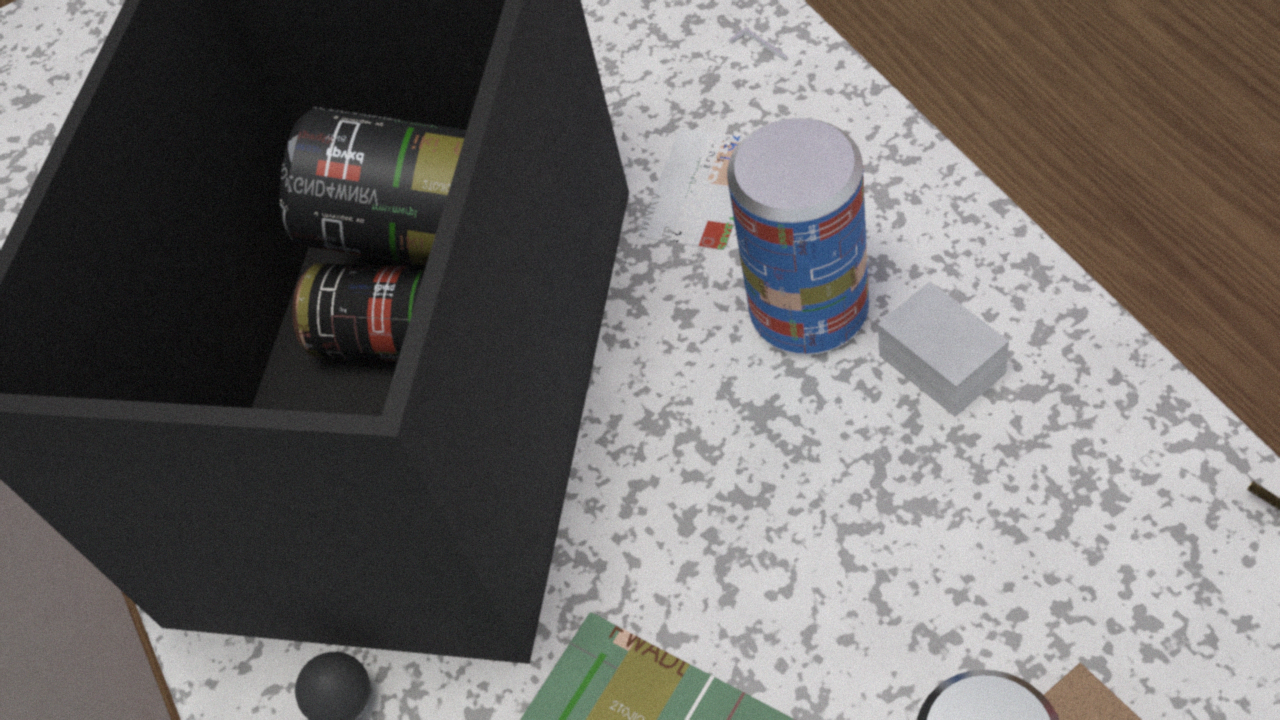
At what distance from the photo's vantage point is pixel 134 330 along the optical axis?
693mm

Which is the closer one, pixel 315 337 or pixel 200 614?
pixel 200 614

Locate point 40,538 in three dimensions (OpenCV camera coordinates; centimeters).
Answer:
(-58.1, 17.3, 138.7)

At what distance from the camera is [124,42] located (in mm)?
673

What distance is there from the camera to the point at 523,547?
26.84 inches

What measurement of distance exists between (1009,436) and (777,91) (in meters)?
0.279

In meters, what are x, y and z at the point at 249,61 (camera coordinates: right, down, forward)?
(-0.216, -0.165, 0.790)

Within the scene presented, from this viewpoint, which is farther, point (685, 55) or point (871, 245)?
point (685, 55)

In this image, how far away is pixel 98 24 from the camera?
3.373ft

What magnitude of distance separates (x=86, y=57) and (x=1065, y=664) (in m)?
0.770

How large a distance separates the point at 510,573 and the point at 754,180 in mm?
220

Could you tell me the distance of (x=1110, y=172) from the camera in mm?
1678

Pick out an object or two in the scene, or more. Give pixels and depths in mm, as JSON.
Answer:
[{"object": "card", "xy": [693, 192], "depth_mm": 851}, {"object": "ball", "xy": [332, 687], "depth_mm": 674}]

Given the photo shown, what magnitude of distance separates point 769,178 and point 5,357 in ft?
1.152

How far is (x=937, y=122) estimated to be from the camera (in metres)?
1.762

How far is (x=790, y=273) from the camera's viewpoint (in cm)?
71.2

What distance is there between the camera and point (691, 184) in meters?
0.855

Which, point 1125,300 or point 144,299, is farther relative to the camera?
point 1125,300
